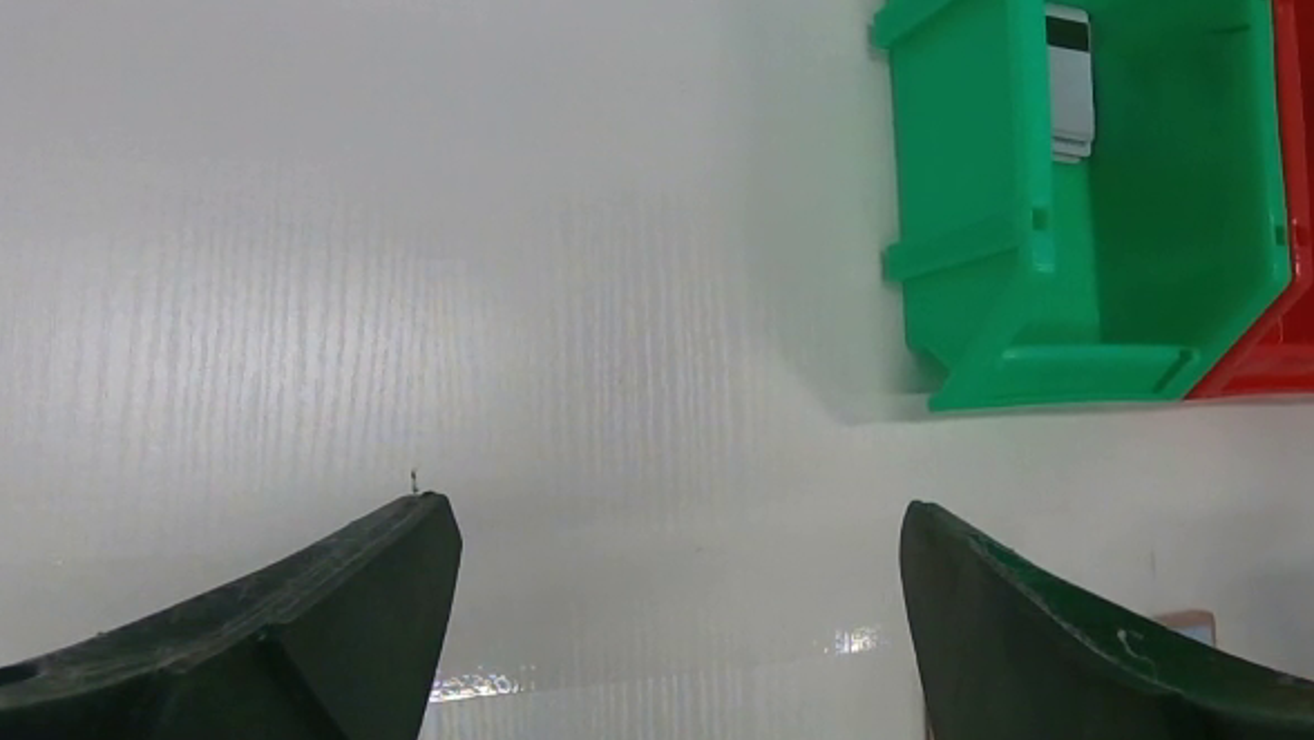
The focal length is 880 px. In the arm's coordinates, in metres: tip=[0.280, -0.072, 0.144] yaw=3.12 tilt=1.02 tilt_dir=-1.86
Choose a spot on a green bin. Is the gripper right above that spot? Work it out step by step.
Green bin: at (1098, 278)
Spot straight below the gripper: (521, 494)
Error right in the image ≈ 0.241 m
Error up in the image ≈ 0.091 m
Image right, in the arm's axes = (cos(yaw), sin(yaw)) = (cos(3.12), sin(3.12)) = (-1.000, 0.022)
Image up, in the arm's axes = (-sin(yaw), cos(yaw)) = (-0.022, -1.000)
Move = error right · image right + error up · image up = 0.241 · (-1.000, 0.022) + 0.091 · (-0.022, -1.000) = (-0.243, -0.086) m
New position = tip + move = (0.280, -0.072) + (-0.243, -0.086) = (0.037, -0.158) m
Length of the move = √((-0.243)² + (-0.086)²) = 0.258 m
Lined up (within 0.02 m)? 0.258 ≥ 0.02, so no
